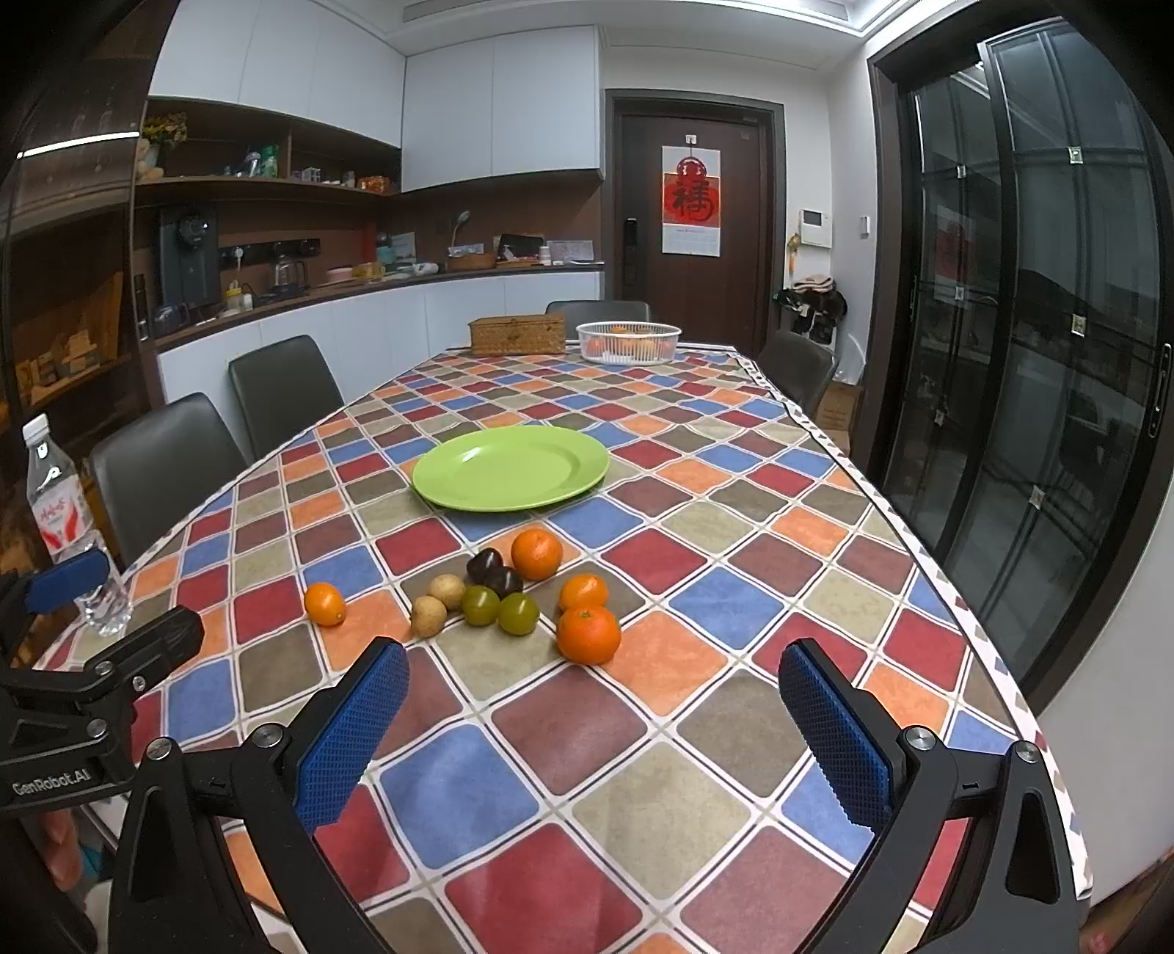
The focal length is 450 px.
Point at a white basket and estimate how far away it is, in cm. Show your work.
Pixel: (605, 343)
Edge pixels: (580, 342), (676, 345)
Apparent size = √((676 − 580)² + (345 − 342)²) = 96 px
Real size ≈ 23.0 cm
Distance from the camera = focal length × real size ÷ apparent size = 450 × 23.0 ÷ 96 = 107.8 cm
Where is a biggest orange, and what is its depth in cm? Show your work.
Pixel: (588, 630)
Edge pixels: (556, 635), (620, 635)
Apparent size = 620 − 556 = 64 px
Real size ≈ 3.9 cm
Distance from the camera = focal length × real size ÷ apparent size = 450 × 3.9 ÷ 64 = 27.4 cm
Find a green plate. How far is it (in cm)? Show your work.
Pixel: (527, 465)
Edge pixels: (412, 481), (608, 456)
Apparent size = √((608 − 412)² + (481 − 456)²) = 198 px
Real size ≈ 22.0 cm
Distance from the camera = focal length × real size ÷ apparent size = 450 × 22.0 ÷ 198 = 50.0 cm
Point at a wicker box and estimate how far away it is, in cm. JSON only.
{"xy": [523, 332], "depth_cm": 112.4}
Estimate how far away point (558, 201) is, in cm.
200.3
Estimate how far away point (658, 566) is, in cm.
36.5
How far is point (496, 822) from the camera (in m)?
0.180
